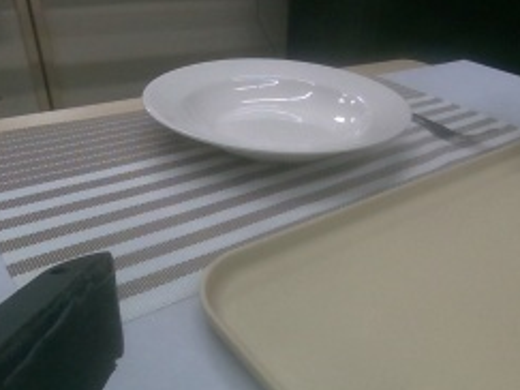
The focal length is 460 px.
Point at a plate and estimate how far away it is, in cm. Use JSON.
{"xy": [281, 110], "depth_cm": 42.2}
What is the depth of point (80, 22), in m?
1.300
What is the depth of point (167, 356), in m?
0.192
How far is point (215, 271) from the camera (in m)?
0.222
